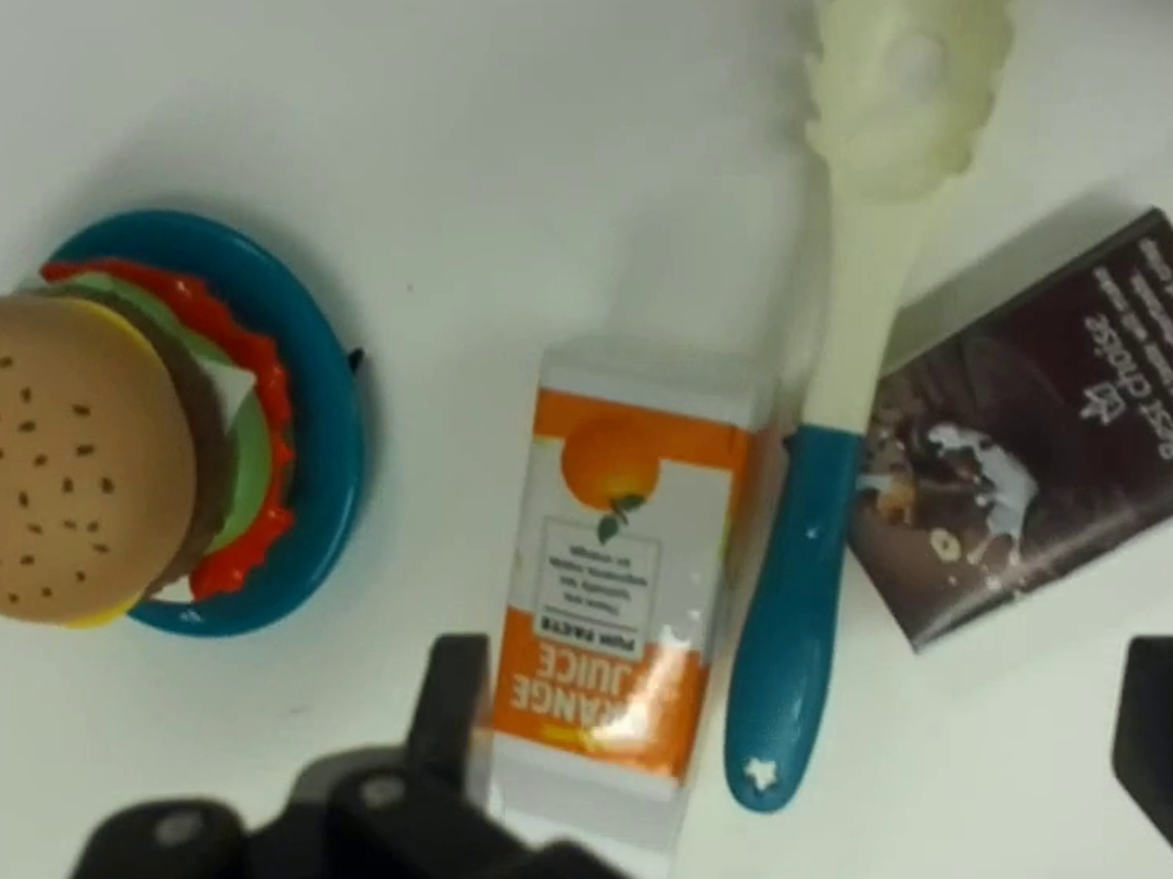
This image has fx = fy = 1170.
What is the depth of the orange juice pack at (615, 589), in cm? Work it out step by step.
Real size ≈ 3.8 cm
Endpoints: (511, 572), (720, 607)
Apparent size = √((720 - 511)² + (607 - 572)²) = 212 px
Depth = focal length × real size / apparent size = 1170 × 3.8 / 212 = 21.0 cm
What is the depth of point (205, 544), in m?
0.24
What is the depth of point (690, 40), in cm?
22.5
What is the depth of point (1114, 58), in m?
0.21
